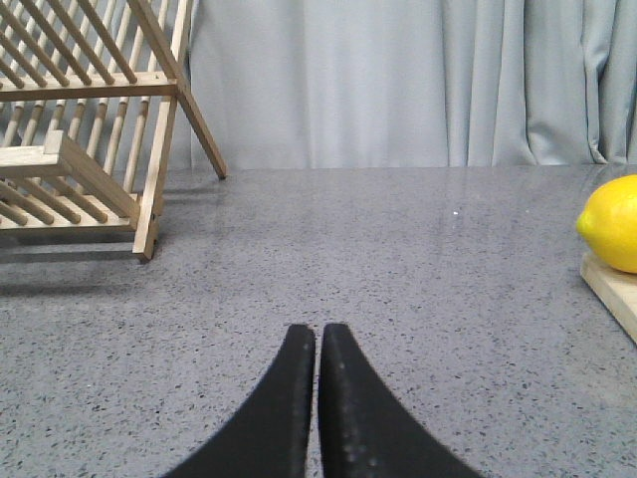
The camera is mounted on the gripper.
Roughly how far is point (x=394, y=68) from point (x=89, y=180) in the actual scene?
440 millimeters
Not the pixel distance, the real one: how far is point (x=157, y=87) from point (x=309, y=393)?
448 millimeters
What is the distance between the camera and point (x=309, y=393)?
87 millimeters
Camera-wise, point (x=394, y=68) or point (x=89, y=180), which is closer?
point (x=89, y=180)
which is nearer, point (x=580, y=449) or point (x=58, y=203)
point (x=580, y=449)
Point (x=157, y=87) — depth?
477 millimeters
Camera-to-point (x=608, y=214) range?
299 millimeters
